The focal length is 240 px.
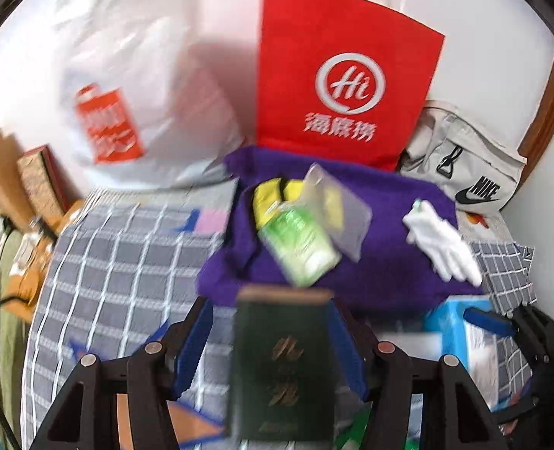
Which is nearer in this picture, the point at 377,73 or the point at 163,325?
the point at 163,325

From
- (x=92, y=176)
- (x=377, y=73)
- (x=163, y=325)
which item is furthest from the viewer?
(x=92, y=176)

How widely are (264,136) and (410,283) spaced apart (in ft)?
0.906

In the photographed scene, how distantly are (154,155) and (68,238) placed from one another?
177 mm

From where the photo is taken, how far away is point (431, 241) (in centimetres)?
25.8

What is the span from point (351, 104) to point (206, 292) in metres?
0.276

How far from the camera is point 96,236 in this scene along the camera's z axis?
0.242 metres

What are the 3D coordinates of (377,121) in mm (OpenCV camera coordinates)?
(136, -142, 278)

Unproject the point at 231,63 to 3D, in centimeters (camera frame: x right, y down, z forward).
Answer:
(-7.1, -26.3, 31.0)

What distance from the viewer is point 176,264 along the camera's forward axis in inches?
9.47

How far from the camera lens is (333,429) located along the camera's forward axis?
0.371 feet

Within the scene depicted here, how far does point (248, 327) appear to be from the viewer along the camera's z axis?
0.156 metres

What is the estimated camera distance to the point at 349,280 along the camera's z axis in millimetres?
244

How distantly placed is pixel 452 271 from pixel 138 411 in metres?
0.333

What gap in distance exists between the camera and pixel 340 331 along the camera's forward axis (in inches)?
3.58

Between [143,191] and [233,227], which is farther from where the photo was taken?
[143,191]

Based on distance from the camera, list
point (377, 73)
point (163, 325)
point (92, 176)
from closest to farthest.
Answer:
point (163, 325) < point (377, 73) < point (92, 176)

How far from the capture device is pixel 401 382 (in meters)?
0.053

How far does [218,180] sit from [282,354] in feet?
0.799

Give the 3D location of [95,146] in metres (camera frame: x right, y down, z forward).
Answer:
(-0.215, -0.099, 0.208)

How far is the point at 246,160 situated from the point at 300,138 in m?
0.081

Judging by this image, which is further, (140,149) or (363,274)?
(363,274)

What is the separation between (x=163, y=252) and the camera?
24.7cm
